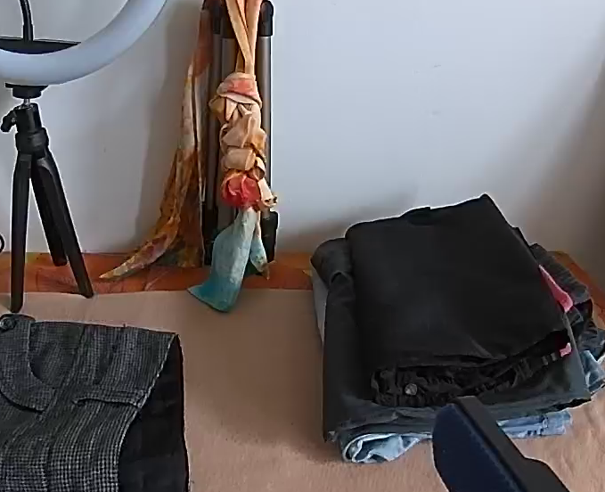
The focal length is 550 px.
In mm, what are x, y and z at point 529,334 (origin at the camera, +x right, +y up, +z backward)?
(170, -64, -379)

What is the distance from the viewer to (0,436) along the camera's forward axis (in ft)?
1.100

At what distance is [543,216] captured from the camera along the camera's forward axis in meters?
0.728

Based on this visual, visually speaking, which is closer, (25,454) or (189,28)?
(25,454)

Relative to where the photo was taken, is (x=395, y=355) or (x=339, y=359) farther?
(x=339, y=359)

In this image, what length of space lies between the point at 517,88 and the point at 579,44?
0.377 feet

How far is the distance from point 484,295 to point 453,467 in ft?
1.176

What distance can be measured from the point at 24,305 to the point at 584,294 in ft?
1.800

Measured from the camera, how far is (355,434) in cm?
38.9

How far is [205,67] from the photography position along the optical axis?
0.518 meters

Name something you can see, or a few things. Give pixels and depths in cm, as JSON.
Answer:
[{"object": "tripod", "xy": [33, 137], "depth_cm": 46.1}, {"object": "stand", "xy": [265, 77], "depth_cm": 51.2}]

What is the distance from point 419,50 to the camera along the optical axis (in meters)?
0.582

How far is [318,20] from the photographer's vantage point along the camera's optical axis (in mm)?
547

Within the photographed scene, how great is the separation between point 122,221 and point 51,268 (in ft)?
0.331

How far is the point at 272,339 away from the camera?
20.55 inches

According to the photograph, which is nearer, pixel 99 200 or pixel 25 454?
pixel 25 454

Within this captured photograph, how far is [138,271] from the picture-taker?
0.595 metres

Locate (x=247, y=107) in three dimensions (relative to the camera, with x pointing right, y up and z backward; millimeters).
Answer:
(-47, 123, -477)
